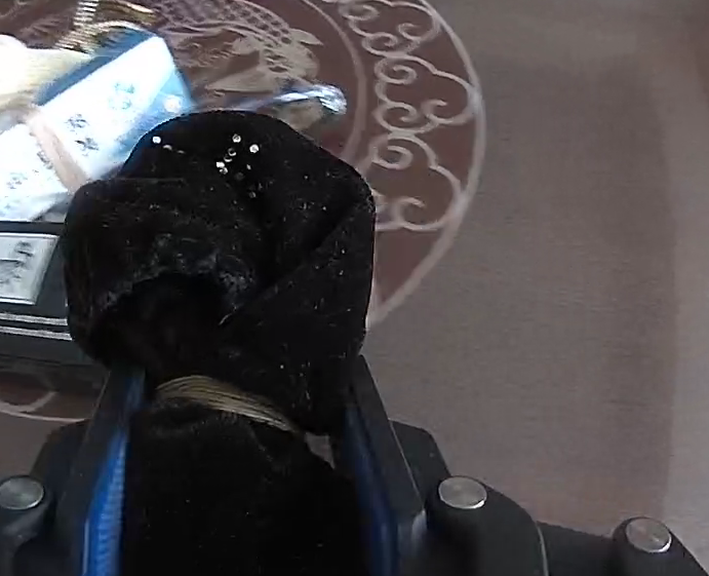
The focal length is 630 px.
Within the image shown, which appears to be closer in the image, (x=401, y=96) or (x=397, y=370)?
(x=397, y=370)

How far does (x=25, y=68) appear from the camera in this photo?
267mm

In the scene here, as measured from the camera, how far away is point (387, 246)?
9.76 inches

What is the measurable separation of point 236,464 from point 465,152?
0.209m

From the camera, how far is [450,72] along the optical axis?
295mm

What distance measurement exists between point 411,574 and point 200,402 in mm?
45

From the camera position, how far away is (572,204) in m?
0.255

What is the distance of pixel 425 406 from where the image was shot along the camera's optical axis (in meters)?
0.217

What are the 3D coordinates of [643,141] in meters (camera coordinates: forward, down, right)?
(0.271, -0.063, 0.139)

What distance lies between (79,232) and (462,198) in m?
0.181

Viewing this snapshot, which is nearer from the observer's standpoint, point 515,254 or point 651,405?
point 651,405

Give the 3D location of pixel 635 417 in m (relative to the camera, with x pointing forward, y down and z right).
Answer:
(0.211, 0.048, 0.103)

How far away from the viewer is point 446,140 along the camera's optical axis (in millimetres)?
274

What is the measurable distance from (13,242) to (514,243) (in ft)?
0.646

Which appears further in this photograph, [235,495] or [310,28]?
[310,28]

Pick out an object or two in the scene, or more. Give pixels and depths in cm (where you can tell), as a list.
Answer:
- cord (224, 394)
- black box (9, 302): 20.5 cm

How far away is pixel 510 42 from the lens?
1.001 feet

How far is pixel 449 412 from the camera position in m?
0.216
